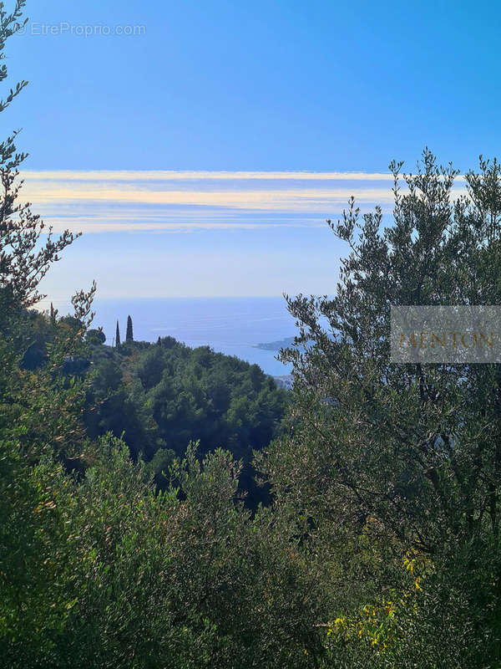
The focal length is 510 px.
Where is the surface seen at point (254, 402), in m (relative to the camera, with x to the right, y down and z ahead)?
(0.44, 8.04, 60.78)

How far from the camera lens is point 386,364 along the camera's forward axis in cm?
1029

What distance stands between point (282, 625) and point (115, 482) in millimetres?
6022

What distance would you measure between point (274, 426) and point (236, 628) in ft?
159

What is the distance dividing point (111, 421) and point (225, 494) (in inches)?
1512

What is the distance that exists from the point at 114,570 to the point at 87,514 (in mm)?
1632

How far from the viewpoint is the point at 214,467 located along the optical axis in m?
12.8

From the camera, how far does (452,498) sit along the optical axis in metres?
8.60

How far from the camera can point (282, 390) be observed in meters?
68.4

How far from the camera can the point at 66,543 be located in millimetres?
7270

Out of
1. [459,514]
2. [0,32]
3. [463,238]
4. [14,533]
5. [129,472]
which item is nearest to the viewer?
[14,533]

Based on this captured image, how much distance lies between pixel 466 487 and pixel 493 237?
5234mm

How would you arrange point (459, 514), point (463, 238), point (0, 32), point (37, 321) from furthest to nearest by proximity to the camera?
point (37, 321), point (463, 238), point (459, 514), point (0, 32)

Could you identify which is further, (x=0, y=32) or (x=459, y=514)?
(x=459, y=514)

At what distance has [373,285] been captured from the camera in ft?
36.6

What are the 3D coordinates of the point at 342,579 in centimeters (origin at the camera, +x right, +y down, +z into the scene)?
(190, 505, 1061)

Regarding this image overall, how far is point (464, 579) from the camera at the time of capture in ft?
25.8

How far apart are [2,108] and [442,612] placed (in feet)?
32.3

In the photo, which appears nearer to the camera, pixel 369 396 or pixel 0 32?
pixel 0 32

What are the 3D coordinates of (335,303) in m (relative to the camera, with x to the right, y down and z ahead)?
(1.90, -0.70, 11.54)

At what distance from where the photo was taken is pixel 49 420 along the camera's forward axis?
27.5 ft

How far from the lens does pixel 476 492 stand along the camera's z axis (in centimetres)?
904

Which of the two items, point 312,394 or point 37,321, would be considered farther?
point 37,321
